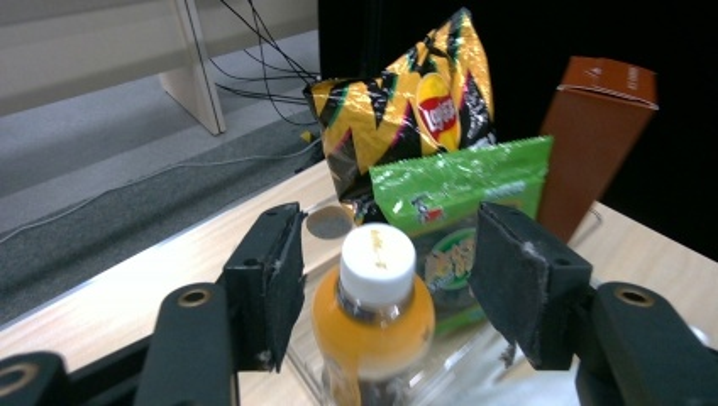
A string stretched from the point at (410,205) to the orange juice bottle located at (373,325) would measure 85 millimeters.
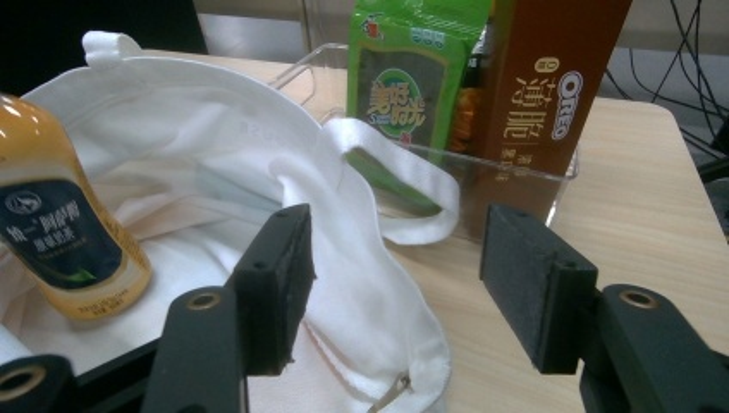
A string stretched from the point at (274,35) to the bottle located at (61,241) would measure 2458 millimeters.
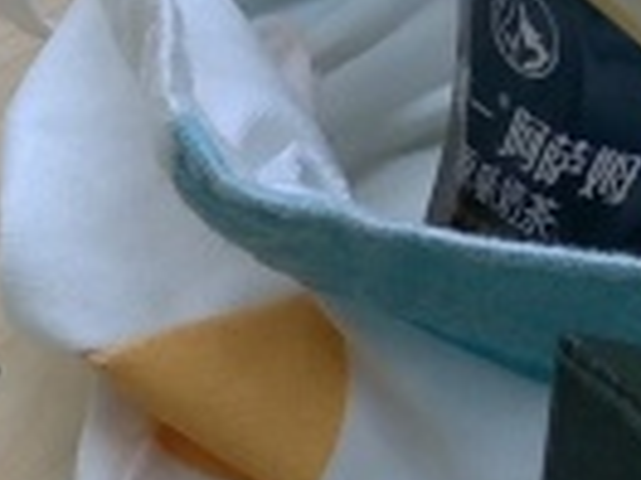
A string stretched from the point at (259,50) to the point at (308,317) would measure 46 millimeters.
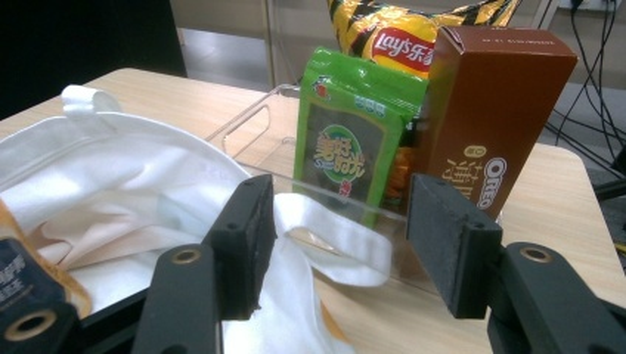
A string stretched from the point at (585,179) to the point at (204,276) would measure 461 millimeters.
